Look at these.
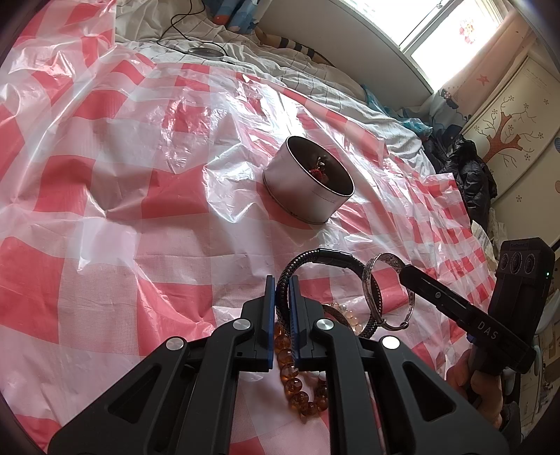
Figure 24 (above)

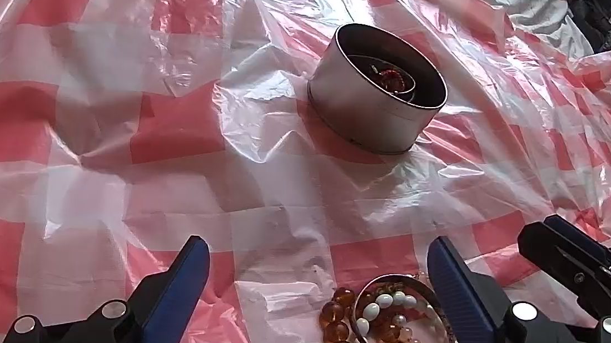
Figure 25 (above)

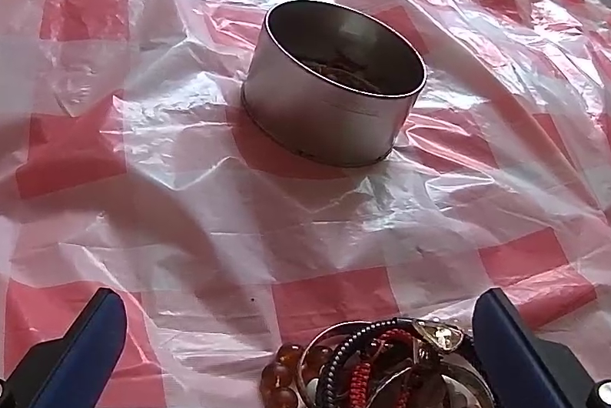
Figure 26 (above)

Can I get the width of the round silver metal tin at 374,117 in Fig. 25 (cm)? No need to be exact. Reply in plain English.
The estimated width of the round silver metal tin at 374,117 in Fig. 25 is 9 cm.
